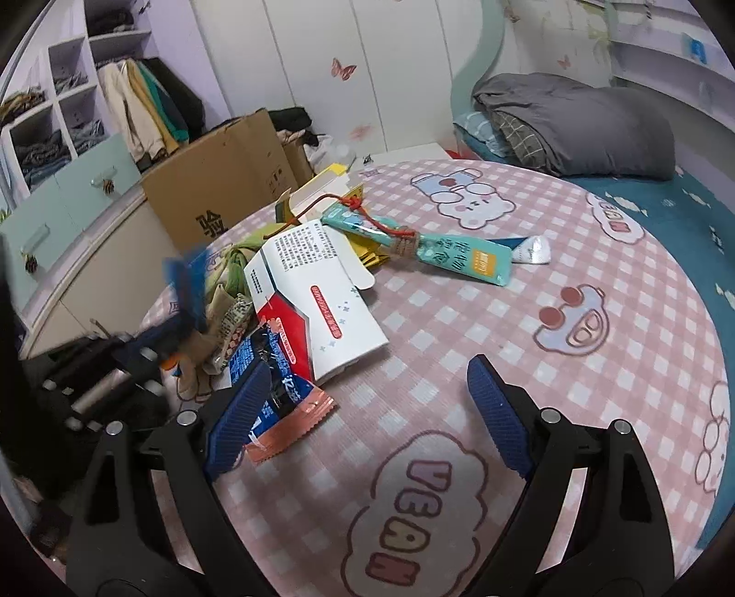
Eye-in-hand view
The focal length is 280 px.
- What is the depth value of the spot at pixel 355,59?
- From where the picture was taken, the spot at pixel 355,59 is about 104.2 cm away.
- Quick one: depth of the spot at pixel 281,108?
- The spot at pixel 281,108 has a depth from the camera of 119.0 cm.
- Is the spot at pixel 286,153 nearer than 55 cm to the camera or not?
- No.
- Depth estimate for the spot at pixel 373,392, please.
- The distance from the camera to the spot at pixel 373,392 comes out to 14.8 cm.
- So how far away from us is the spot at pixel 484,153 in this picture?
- The estimated depth of the spot at pixel 484,153 from the camera is 103.6 cm.
